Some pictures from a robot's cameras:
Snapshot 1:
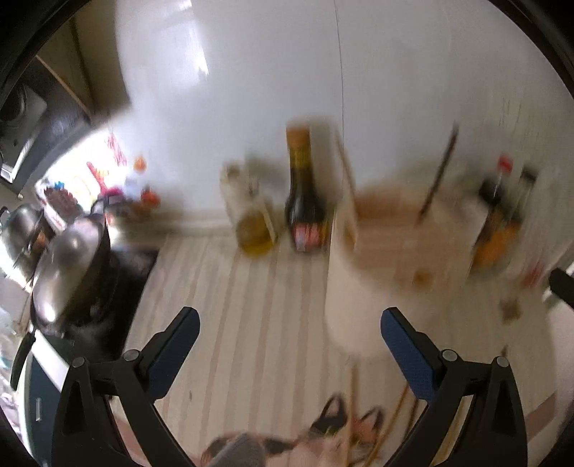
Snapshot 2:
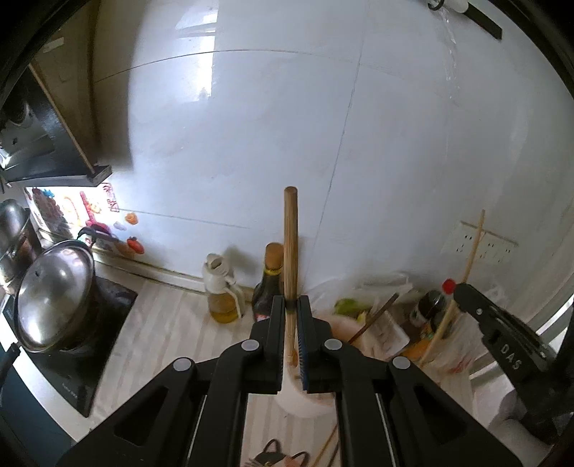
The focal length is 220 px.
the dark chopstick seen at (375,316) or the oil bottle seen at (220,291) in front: The dark chopstick
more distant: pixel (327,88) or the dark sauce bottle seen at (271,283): The dark sauce bottle seen at (271,283)
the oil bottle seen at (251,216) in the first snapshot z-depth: 36.9 cm
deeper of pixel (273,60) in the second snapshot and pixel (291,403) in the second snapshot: Pixel (291,403) in the second snapshot
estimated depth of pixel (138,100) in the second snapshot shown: 22.8 cm
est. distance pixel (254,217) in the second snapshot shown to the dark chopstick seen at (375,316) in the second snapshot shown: 25.0 cm
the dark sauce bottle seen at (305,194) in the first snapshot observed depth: 33.5 cm
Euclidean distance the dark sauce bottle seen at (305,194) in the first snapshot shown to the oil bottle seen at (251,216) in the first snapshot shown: 9.9 cm
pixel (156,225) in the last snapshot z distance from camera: 41.0 cm
